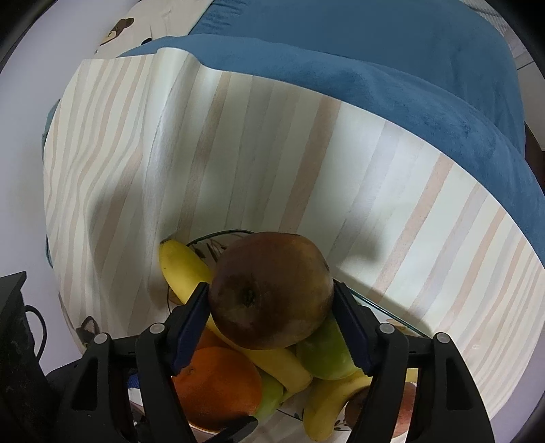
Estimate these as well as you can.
Q: Distance of the banana at (184, 269) from the lens?
A: 5.0 in
Q: Compute the depth of the spot at (432, 275) in camera coordinates.
A: 4.6 in
Q: Estimate how far the dark red-brown apple at (269, 290) lies from the banana at (184, 269) in the physical scene.
A: 2.7 in
Q: Give the depth of the spot at (285, 142) relative to the camera.
A: 4.4 in
Q: Need to know the nearer one: the dark red-brown apple at (269, 290) or the striped cloth at (273, 153).
A: the dark red-brown apple
